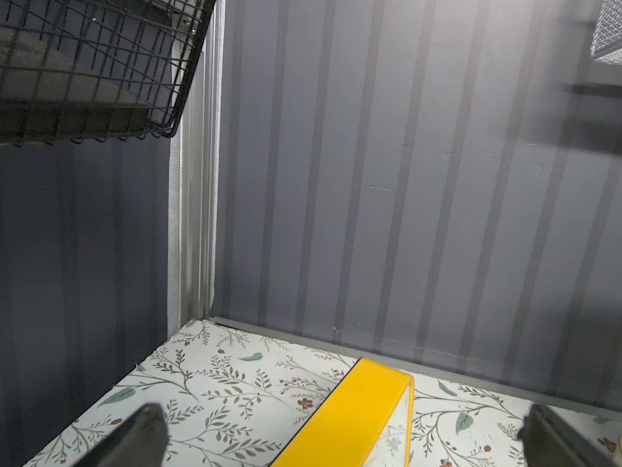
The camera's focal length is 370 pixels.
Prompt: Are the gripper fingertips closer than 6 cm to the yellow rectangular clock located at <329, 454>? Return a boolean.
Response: false

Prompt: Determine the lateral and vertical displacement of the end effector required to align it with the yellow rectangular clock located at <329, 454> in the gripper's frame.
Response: 0.7 cm left, then 11.4 cm down

